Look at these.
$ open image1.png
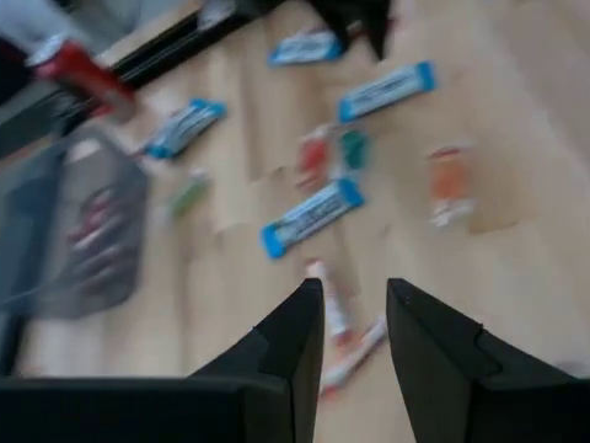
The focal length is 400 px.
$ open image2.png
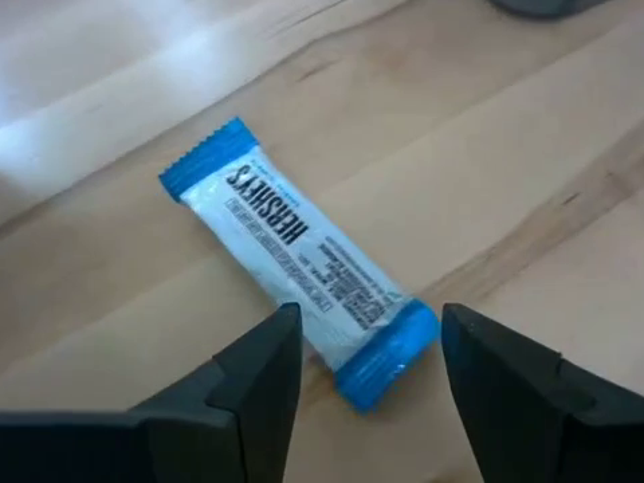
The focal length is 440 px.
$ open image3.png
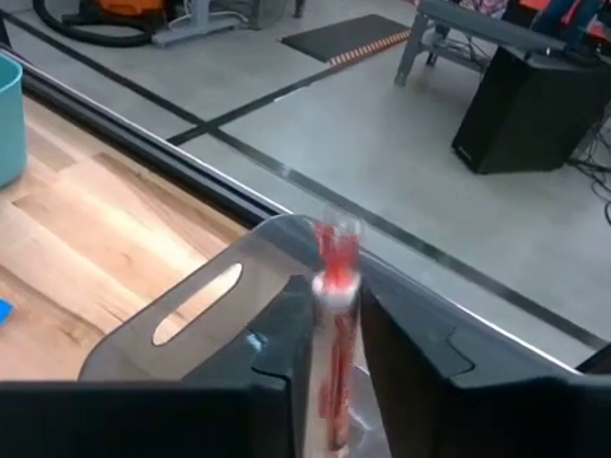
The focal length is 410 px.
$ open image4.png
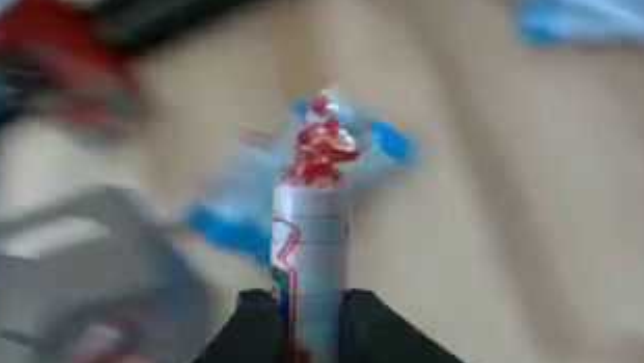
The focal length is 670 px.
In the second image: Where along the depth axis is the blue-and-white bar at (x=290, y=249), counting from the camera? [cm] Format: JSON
{"value_cm": 12.7}
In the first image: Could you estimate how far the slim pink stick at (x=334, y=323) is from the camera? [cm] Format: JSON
{"value_cm": 28.8}
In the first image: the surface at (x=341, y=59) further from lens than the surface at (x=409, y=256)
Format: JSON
{"value": true}
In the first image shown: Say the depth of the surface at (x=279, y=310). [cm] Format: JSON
{"value_cm": 8.4}
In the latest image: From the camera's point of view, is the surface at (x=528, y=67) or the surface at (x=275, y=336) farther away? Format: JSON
{"value": "surface at (x=528, y=67)"}
